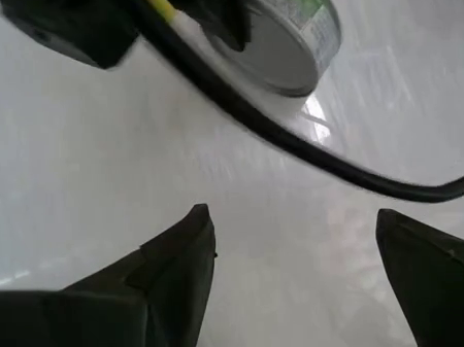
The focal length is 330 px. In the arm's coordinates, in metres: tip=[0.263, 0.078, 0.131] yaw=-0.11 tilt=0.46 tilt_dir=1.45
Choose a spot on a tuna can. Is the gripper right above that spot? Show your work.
Tuna can: pixel (292, 47)
Where the gripper would land: (282, 206)
Offset right in the image ≈ 0.002 m
Offset up in the image ≈ 0.088 m
Image right, in the arm's axes = (cos(yaw), sin(yaw)) = (cos(-0.11), sin(-0.11)) = (0.994, -0.110)
Image up, in the arm's axes = (-sin(yaw), cos(yaw)) = (0.110, 0.994)
Move = offset right · image right + offset up · image up = 0.002 · (0.994, -0.110) + 0.088 · (0.110, 0.994) = (0.012, 0.087) m
Target = tip + move = (0.263, 0.078) + (0.012, 0.087) = (0.275, 0.165) m
Length of the move = √(0.012² + 0.087²) = 0.088 m
Lined up (within 0.02 m)? 0.088 ≥ 0.02, so no
